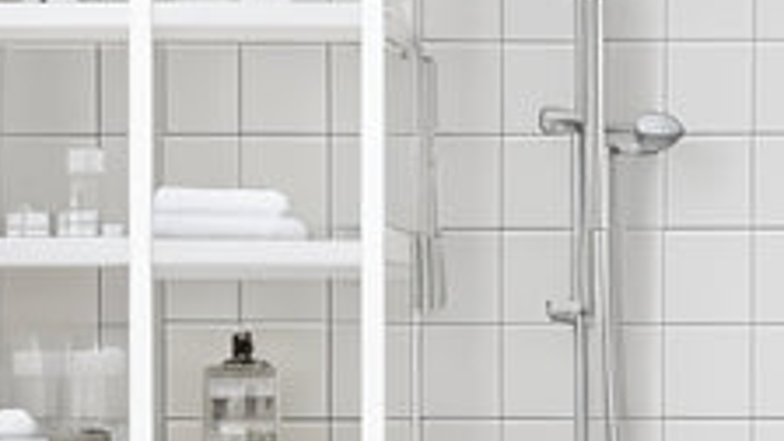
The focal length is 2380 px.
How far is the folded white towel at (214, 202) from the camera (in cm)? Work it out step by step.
Edges: (154, 197), (290, 202)
Actual size: about 18.1 cm
Size in pixels = sqrt((290 - 154)^2 + (202 - 197)^2) = 136 px
Depth = focal length * actual size / size in pixels = 2380 * 18.1 / 136 = 316.8 cm
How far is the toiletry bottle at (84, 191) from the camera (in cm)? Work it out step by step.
Edges: (85, 145), (79, 236)
Actual size: about 12.9 cm
Size in pixels = sqrt((85 - 79)^2 + (236 - 145)^2) = 91 px
Depth = focal length * actual size / size in pixels = 2380 * 12.9 / 91 = 337.4 cm
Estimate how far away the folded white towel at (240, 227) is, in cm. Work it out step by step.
Edges: (153, 225), (307, 228)
Actual size: about 20.4 cm
Size in pixels = sqrt((307 - 153)^2 + (228 - 225)^2) = 154 px
Depth = focal length * actual size / size in pixels = 2380 * 20.4 / 154 = 315.3 cm
